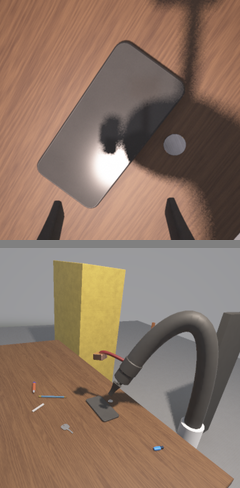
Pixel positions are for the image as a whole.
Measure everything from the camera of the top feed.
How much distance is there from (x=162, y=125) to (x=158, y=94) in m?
0.031

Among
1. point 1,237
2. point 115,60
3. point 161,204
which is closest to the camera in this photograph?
point 115,60

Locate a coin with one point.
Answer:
(174, 144)

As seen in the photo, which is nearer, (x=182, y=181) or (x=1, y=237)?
(x=182, y=181)

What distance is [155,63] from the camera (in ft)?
0.603

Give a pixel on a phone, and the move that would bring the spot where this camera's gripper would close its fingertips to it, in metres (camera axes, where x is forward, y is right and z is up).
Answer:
[110, 124], offset (0.068, -0.006, 0.049)

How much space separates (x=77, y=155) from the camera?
0.205 metres

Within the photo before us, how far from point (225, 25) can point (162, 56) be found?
0.058m

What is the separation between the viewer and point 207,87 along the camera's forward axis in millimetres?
189

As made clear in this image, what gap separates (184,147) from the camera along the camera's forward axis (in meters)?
0.198

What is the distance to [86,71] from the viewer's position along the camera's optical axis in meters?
0.200

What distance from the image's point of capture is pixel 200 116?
0.194 metres

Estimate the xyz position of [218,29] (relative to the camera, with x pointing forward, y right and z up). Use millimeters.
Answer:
(181, 86, 79)

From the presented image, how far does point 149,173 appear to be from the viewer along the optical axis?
0.681ft

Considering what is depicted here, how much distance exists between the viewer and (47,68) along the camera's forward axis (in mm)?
204

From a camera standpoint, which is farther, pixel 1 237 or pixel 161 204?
pixel 1 237

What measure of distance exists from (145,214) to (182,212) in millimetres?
37

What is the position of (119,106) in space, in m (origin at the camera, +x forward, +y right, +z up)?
(0.193, -0.001, 0.012)

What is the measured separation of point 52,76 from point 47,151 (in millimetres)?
75
